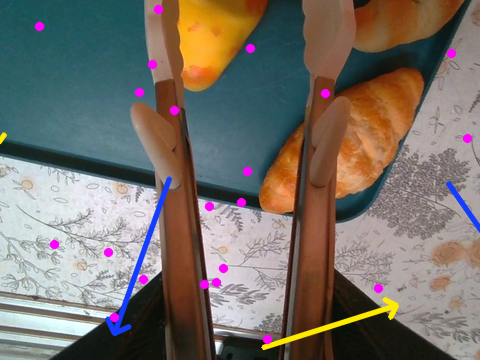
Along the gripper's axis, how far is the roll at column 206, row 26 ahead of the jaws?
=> 11.5 cm
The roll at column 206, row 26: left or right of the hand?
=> left
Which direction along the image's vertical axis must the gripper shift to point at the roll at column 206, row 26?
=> up
